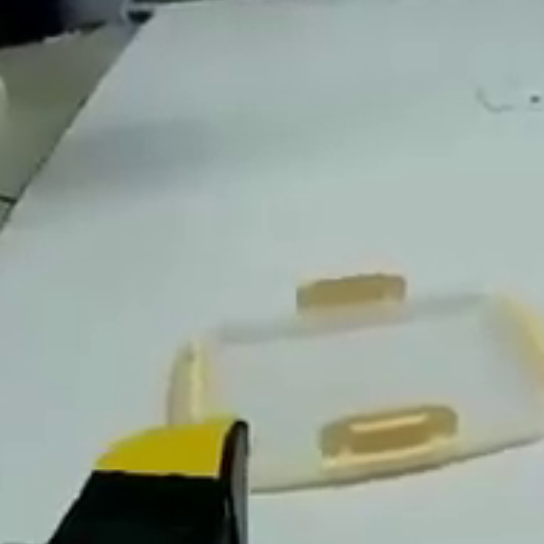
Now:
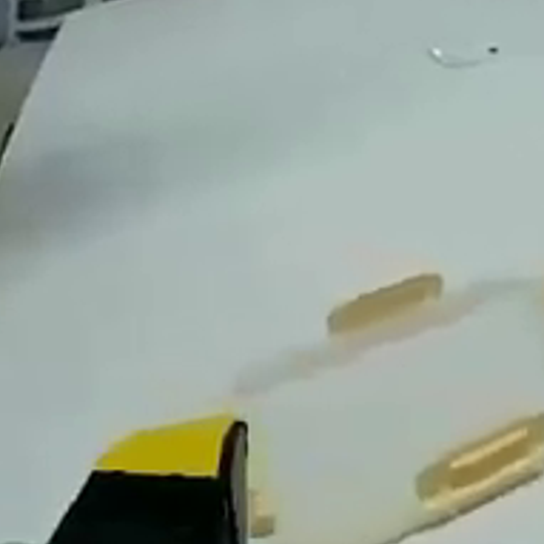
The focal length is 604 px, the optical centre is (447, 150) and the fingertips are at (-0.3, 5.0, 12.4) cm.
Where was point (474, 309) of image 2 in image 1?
[426, 315]
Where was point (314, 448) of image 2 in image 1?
[252, 399]
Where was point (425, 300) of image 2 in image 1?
[384, 299]
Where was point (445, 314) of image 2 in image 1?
[400, 315]
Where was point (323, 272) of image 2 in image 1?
[310, 261]
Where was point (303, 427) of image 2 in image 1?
[249, 380]
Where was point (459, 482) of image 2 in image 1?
[360, 449]
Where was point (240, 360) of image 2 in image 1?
[216, 318]
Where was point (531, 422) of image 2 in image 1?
[432, 411]
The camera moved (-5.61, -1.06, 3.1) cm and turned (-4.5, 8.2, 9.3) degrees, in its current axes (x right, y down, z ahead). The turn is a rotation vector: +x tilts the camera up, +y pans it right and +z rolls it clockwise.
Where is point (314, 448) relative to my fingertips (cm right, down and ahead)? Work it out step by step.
Same point in image 1: (252, 399)
Lens distortion: significant, but it mostly cancels in the depth
With the camera's turn undone = (252, 399) rotated by (4.5, -8.2, -9.3) degrees = (201, 392)
Parallax in x = 201 − 314 = -113 px
Pixels from centre = 201 − 447 = -246 px
Depth = (focal length × move right − pixels from centre × move ahead) / parallax = (604 × (-5.61) − (-246) × 3.1) / (-113) = (-3388.44 − (-762.6)) / (-113) = -2625.84 / (-113) = 23.2 cm
Right of the camera ≈ -5.7 cm
Down from the camera ≈ 12.7 cm
Offset = (right, down, depth) − fingertips = (-5.7, 12.7, 23.2) − (-0.3, 5.0, 12.4) = (-5.4, 7.7, 10.8) cm
Would closing now pinch that exact spot? no
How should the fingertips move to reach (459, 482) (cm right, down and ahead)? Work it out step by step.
Same point in image 1: (360, 449)
Lens distortion: significant, but it mostly cancels in the depth
With the camera's turn undone = (360, 449) rotated by (4.5, -8.2, -9.3) degrees = (320, 416)
Parallax in x = 320 − 459 = -139 px
Pixels from centre = 320 − 447 = -127 px
Depth = (focal length × move right − pixels from centre × move ahead) / parallax = (604 × (-5.61) − (-127) × 3.1) / (-139) = (-3388.44 − (-393.7)) / (-139) = -2994.74 / (-139) = 21.5 cm
Right of the camera ≈ 0.5 cm
Down from the camera ≈ 13.2 cm
Offset = (right, down, depth) − fingertips = (0.5, 13.2, 21.5) − (-0.3, 5.0, 12.4) = (0.8, 8.2, 9.1) cm
Would closing now pinch that exact spot? no
